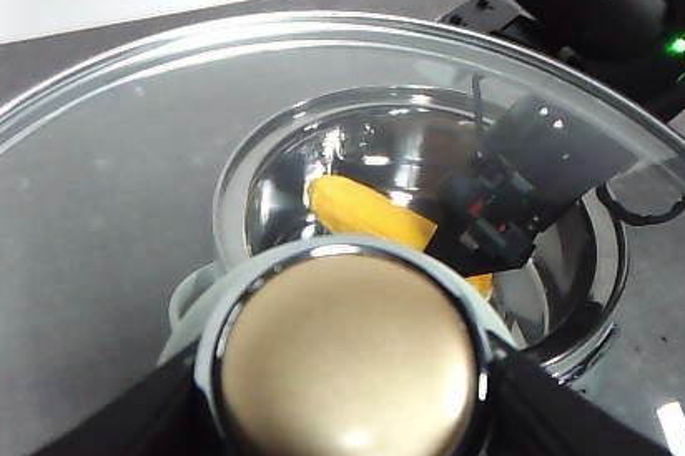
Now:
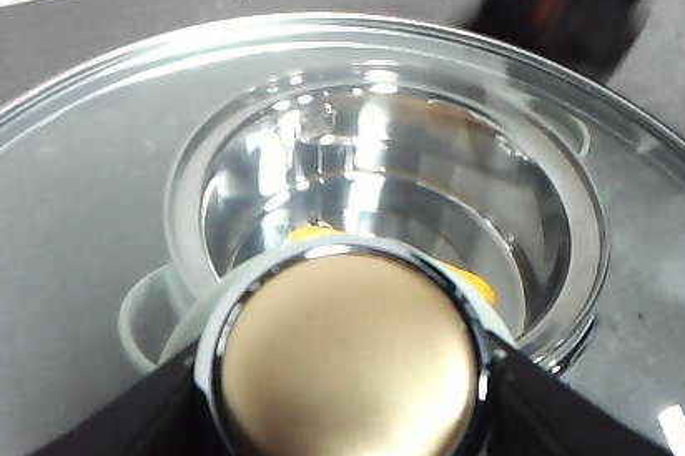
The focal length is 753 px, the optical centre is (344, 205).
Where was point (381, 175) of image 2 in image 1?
[414, 194]
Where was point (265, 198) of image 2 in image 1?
[306, 210]
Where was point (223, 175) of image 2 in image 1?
[267, 187]
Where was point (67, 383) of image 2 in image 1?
[114, 378]
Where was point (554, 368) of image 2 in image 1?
[565, 374]
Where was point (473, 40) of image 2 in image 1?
[495, 53]
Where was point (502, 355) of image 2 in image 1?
on the gripper
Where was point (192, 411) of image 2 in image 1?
on the gripper
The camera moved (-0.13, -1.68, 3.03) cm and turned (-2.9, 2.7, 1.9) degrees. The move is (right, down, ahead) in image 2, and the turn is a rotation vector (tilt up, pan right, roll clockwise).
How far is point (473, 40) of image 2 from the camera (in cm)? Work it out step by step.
Same point in image 1: (495, 53)
Lens distortion: small
Corrected for the turn = (495, 53) rotated by (2.9, -2.7, -1.9) degrees = (454, 10)
Shift in y = 10 - 40 = -30 px
Pixels from centre = 10 - 205 = -195 px
Depth = (focal length × move down - pixels from centre × move ahead) / shift = (753 × (-1.68) - (-195) × 3.03) / (-30) = (-1265.04 - (-590.85)) / (-30) = -674.19 / (-30) = 22.5 cm
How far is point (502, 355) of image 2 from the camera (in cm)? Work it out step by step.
Same point in image 1: it moves with the camera, so can't triangulate
Depth by eye ≈ 11.8 cm
